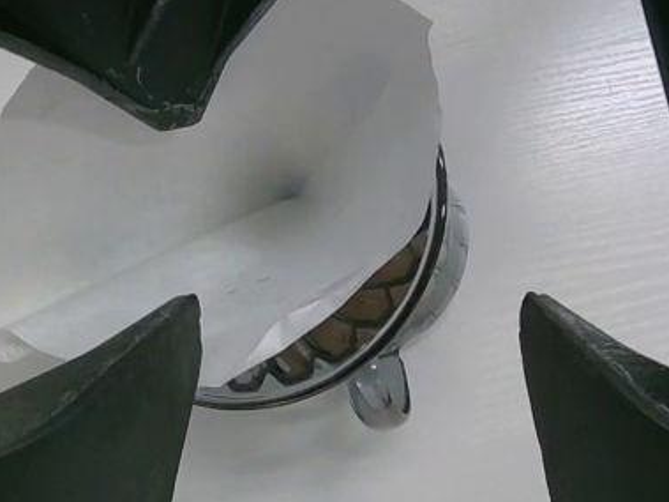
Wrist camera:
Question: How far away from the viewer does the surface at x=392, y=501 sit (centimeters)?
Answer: 33.0 centimeters

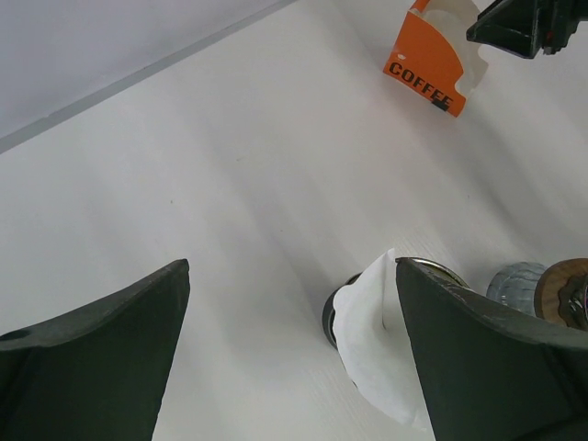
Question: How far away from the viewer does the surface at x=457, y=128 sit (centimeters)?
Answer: 50.8 centimeters

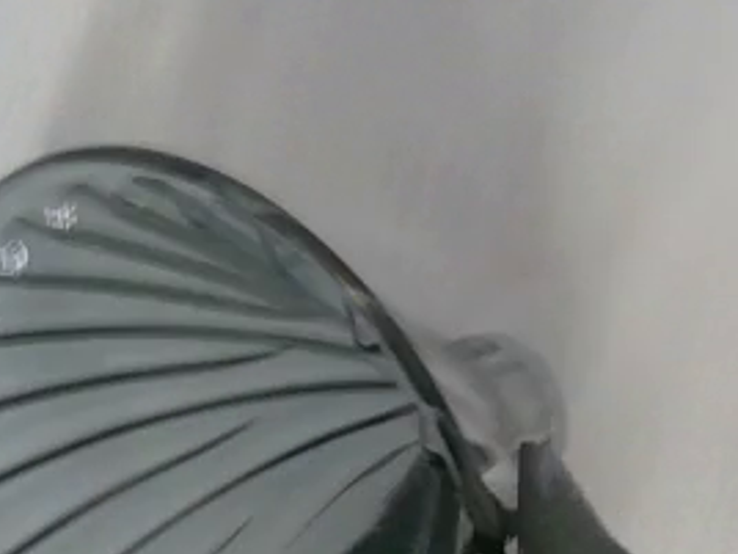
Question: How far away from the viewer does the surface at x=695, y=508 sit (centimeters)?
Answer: 20.1 centimeters

